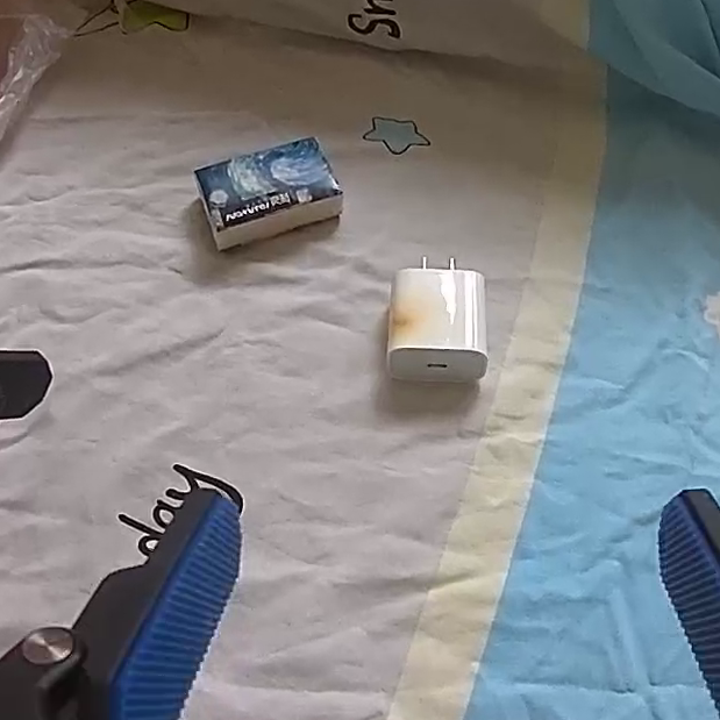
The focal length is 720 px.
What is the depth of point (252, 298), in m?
0.321
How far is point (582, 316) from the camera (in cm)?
33.7
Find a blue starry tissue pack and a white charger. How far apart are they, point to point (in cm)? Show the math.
Blue starry tissue pack: pixel (254, 197), depth ≈ 32.4 cm
White charger: pixel (434, 322), depth ≈ 29.8 cm
Gap in the image plane ≈ 10.3 cm
Depth gap = 32.4 − 29.8 = 2.6 cm
Total distance = √(gap in the image plane² + depth gap²) = √(10.3² + 2.6²) = 10.6 cm
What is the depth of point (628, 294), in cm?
34.7
